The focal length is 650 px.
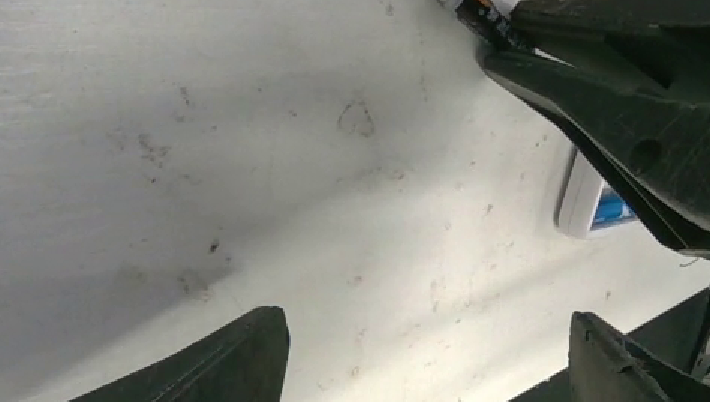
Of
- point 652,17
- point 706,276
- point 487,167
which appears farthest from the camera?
point 706,276

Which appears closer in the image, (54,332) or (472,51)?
(54,332)

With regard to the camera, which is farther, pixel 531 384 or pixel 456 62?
pixel 531 384

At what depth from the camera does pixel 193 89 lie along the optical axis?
0.15m

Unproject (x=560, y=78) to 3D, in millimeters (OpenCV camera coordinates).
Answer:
(51, -30, 157)

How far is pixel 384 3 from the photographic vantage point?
0.17 metres

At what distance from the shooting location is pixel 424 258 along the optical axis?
0.21 m

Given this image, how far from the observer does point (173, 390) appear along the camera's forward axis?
9.6 cm

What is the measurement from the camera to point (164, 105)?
0.14 m

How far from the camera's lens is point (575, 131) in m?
0.18

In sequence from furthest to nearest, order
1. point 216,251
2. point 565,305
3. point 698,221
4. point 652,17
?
point 565,305, point 216,251, point 652,17, point 698,221

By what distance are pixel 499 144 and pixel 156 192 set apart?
0.368 ft

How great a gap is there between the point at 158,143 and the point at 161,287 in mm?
35

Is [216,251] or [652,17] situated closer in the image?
[652,17]

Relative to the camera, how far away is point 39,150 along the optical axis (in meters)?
0.13

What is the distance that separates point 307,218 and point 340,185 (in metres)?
0.01

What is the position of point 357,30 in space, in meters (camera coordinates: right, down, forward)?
(0.001, -0.042, 0.165)

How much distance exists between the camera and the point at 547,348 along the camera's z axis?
0.956 feet

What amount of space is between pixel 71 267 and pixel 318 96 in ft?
0.22

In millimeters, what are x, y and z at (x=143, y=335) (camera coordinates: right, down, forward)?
(-50, 32, 162)

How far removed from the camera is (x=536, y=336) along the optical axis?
0.921ft

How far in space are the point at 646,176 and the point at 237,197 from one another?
0.310 feet

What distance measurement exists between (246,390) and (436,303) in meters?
0.12
